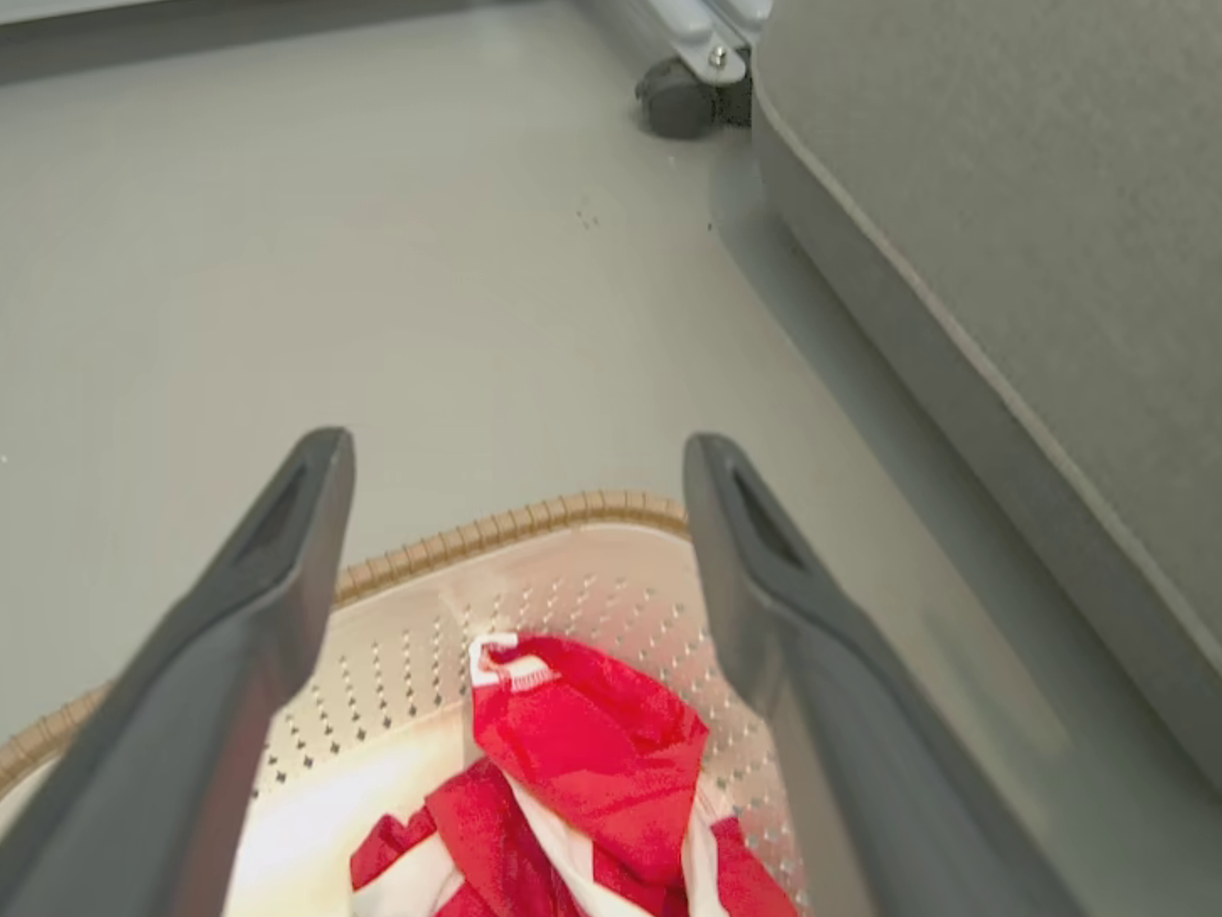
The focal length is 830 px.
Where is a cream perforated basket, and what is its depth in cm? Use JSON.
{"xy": [570, 568], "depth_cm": 32.3}
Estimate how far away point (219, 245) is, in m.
0.527
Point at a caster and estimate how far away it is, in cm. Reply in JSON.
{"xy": [675, 96], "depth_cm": 61.4}
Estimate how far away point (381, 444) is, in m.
0.467
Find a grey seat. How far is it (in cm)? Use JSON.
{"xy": [1162, 80], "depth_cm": 29.7}
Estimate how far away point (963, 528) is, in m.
0.487
